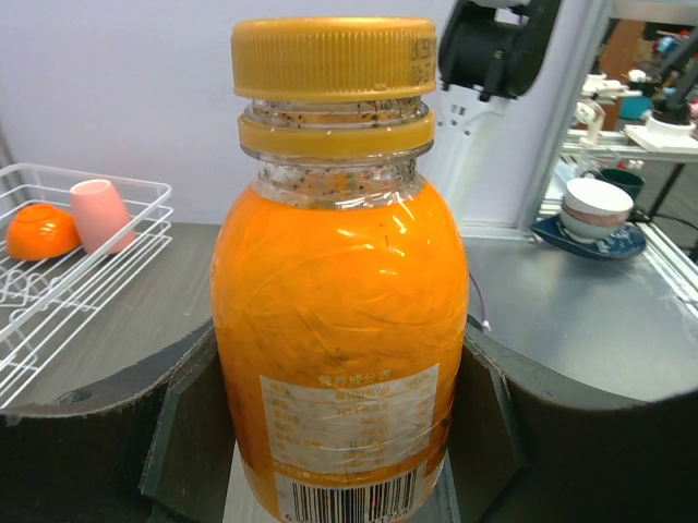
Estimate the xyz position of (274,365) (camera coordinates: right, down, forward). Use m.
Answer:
(-0.015, 0.021, 0.087)

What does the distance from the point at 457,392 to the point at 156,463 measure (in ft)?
0.235

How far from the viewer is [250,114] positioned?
0.083 m

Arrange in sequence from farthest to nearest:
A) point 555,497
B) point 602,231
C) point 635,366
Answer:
point 602,231, point 635,366, point 555,497

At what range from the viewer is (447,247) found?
0.093m

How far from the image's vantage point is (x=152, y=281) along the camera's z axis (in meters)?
0.687

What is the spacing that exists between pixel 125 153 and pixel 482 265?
69.1 cm

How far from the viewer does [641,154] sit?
3.665ft

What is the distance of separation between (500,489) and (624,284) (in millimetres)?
791

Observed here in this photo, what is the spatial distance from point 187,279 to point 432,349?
669 mm

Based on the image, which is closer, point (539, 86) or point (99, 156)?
point (539, 86)

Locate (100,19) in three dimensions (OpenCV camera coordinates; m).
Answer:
(-0.393, -0.386, 0.668)

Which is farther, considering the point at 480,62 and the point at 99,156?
the point at 99,156

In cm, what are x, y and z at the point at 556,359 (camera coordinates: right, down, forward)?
(28.9, 13.3, 59.5)

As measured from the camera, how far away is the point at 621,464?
0.049 m

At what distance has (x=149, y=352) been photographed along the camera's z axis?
0.571 meters

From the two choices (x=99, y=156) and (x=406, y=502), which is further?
(x=99, y=156)

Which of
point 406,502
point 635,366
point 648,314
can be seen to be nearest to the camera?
point 406,502

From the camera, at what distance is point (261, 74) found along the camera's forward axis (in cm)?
7.3

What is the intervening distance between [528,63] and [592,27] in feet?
1.167

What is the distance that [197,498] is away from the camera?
0.095 meters

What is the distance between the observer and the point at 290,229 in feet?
0.270

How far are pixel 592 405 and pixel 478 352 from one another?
0.109 feet
